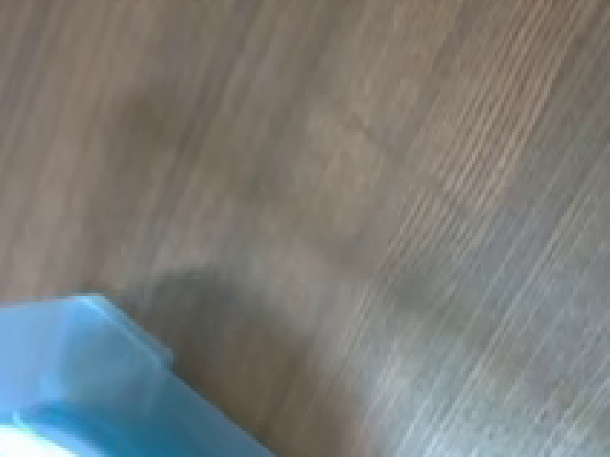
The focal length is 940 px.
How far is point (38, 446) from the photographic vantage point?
16.72 inches

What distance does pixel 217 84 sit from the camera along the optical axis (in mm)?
452

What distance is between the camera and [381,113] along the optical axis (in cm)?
39.6

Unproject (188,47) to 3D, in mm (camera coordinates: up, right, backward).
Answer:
(88, -54, -460)

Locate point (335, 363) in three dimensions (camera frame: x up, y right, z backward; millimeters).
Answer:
(-60, 16, -433)

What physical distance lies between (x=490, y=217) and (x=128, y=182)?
0.680ft

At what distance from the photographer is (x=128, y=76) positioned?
48.8 centimetres

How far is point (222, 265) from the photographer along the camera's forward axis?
0.47 m

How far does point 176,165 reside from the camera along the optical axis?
47.6 centimetres

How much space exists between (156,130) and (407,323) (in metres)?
0.17

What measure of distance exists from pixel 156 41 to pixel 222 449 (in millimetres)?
200

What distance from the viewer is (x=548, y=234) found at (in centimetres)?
35.6

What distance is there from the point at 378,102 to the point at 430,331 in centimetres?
10.0

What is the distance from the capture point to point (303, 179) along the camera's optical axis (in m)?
0.43

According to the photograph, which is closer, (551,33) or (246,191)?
(551,33)

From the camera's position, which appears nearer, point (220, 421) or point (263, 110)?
point (263, 110)

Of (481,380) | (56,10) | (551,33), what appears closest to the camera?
(551,33)

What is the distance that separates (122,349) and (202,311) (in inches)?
1.82

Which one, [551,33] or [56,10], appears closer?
[551,33]

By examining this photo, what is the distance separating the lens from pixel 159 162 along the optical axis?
0.48 m

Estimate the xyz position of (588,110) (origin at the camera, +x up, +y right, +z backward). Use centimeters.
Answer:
(4.4, 10.6, -33.7)

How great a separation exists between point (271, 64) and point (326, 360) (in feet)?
0.45

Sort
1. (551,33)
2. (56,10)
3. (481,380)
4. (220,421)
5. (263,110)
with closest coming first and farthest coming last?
(551,33) < (481,380) < (263,110) < (220,421) < (56,10)
